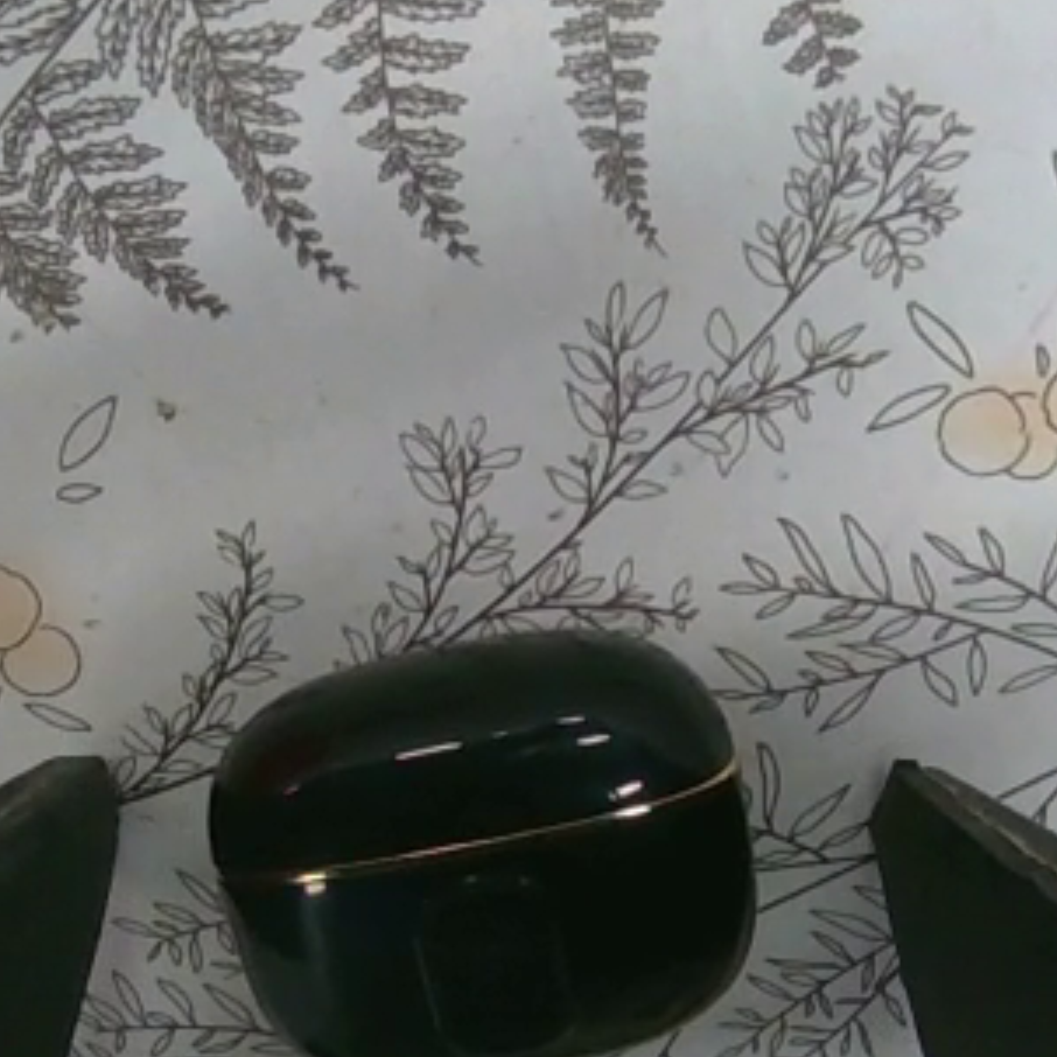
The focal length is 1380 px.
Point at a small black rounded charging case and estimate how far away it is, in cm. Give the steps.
Location: (484, 845)
Edge pixels: (230, 908), (742, 806)
Size in the image = √((742 - 230)² + (908 - 806)²) = 522 px
True size ≈ 5.1 cm
Distance from the camera = focal length × true size / size in the image = 1380 × 5.1 / 522 = 13.5 cm
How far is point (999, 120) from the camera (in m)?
0.132
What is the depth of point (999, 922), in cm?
11.6
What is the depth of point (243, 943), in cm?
13.8
